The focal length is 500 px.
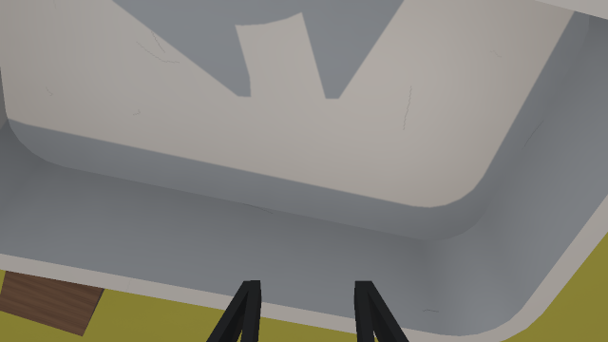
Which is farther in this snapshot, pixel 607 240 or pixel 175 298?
pixel 607 240

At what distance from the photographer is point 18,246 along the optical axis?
14.7 centimetres

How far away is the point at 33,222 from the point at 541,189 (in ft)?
0.511

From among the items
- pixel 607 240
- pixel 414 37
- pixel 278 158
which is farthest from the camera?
pixel 607 240

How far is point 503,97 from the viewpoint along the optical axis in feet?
0.515

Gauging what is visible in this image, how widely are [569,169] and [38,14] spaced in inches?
6.25

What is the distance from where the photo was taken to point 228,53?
0.498ft

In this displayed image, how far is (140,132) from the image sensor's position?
169 millimetres

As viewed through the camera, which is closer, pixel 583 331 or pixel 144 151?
pixel 144 151

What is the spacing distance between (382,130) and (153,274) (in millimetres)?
85

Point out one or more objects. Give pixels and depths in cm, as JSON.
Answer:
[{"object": "tray", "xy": [309, 153], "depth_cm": 17.2}]

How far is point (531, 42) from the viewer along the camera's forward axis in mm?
147

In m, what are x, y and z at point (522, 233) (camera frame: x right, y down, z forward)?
(0.068, 0.019, 0.157)

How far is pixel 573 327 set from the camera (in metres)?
0.224

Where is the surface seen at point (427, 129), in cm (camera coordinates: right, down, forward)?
(4.0, -1.4, 16.5)

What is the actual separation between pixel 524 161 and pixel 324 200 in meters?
0.069

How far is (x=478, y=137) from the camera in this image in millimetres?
166

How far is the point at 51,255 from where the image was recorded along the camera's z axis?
147 millimetres
